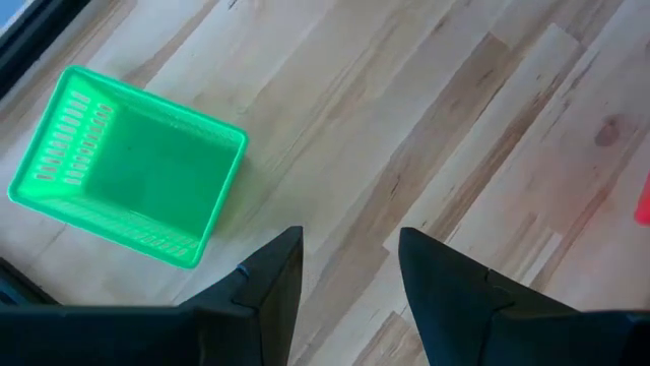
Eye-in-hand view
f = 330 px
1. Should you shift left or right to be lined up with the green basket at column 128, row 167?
Left.
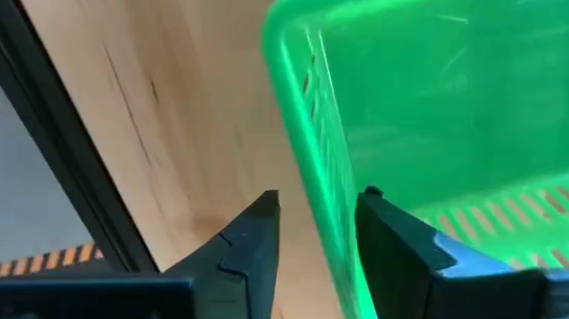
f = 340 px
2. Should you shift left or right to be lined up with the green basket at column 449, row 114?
Right.
